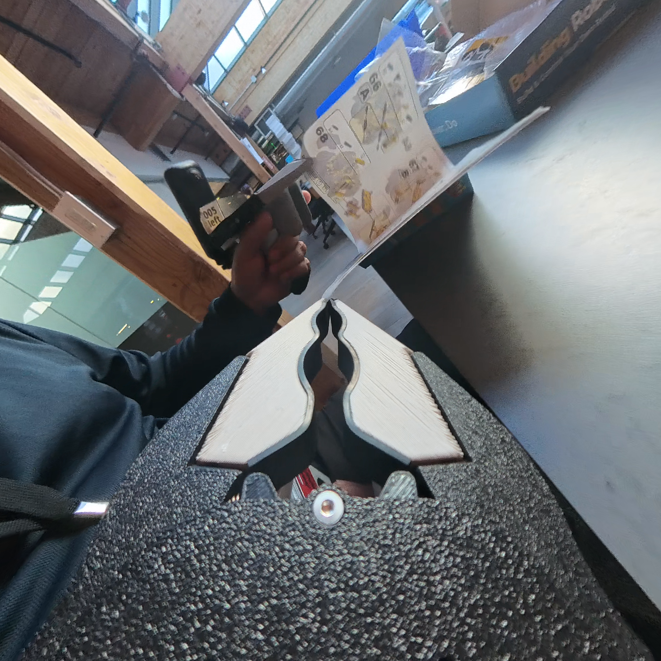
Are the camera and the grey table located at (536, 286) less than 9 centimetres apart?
No
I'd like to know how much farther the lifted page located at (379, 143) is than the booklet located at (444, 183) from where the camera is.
5.1 centimetres
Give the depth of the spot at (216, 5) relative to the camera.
393.5 centimetres
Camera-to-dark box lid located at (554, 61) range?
26.5 centimetres
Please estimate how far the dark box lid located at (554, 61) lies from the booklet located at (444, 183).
21.4 centimetres
